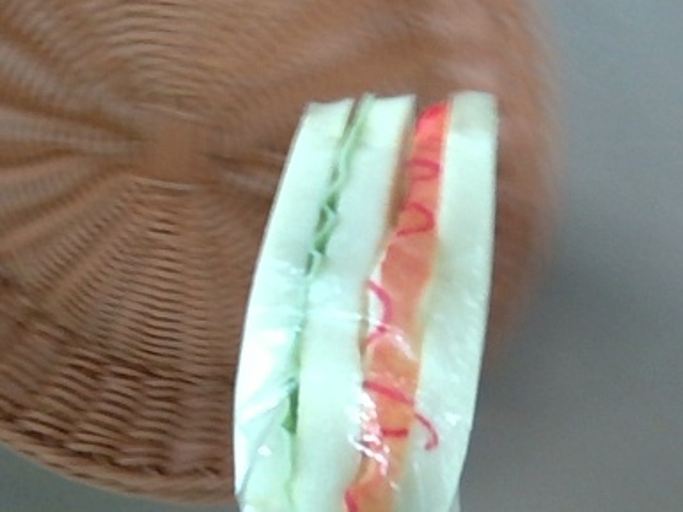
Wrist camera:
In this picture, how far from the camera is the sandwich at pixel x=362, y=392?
11.6 cm
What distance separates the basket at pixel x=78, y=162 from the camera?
31.8 cm
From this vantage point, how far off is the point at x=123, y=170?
31.7 cm
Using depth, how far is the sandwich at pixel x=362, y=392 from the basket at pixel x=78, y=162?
24.2 cm
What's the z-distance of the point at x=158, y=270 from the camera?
32.2 cm
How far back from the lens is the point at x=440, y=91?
27.5 cm
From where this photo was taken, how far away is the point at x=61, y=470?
29.9 cm
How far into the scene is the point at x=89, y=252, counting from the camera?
32.4 cm
